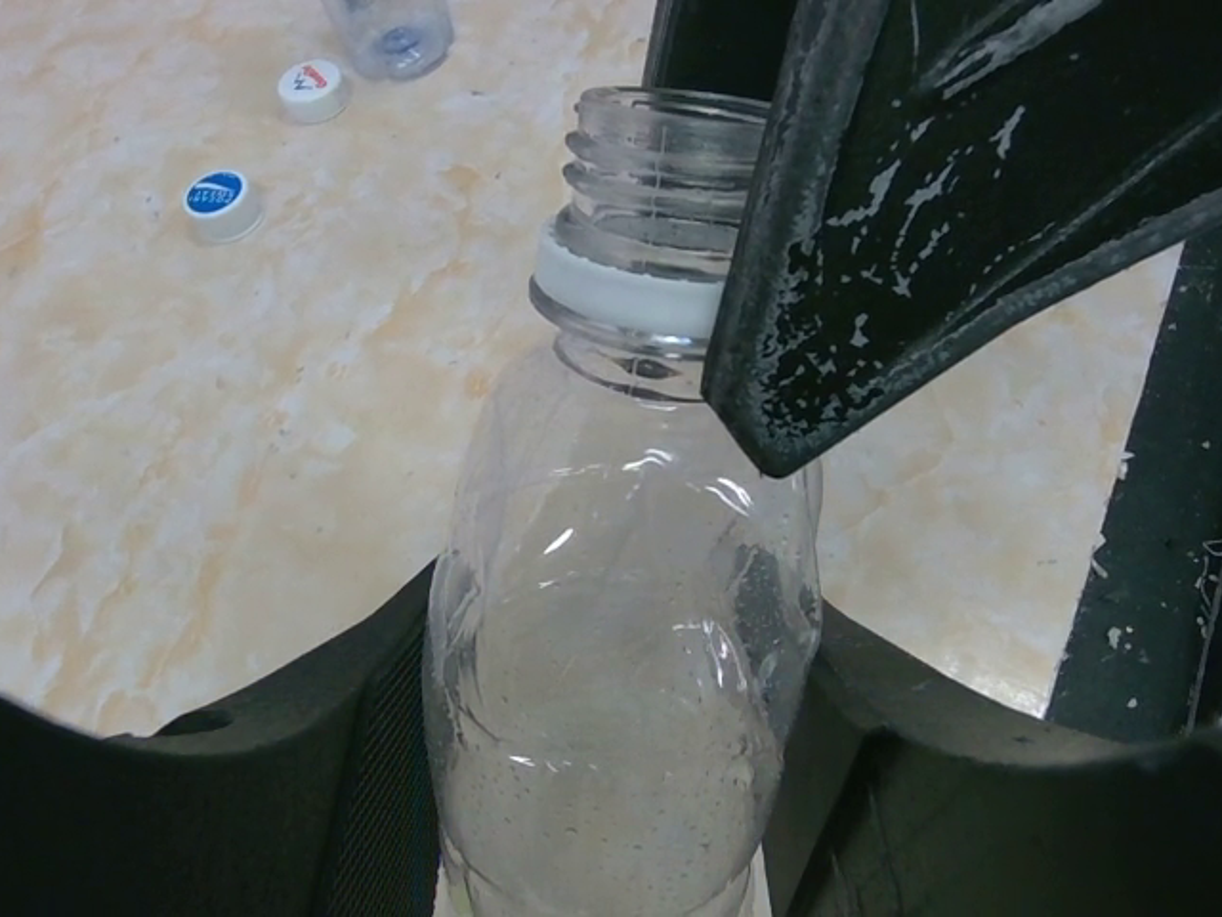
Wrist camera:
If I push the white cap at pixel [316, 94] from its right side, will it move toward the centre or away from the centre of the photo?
Away from the centre.

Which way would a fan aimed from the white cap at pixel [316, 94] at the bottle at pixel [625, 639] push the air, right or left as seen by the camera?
Right.

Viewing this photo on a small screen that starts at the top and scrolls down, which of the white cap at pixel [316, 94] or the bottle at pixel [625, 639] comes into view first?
The white cap.

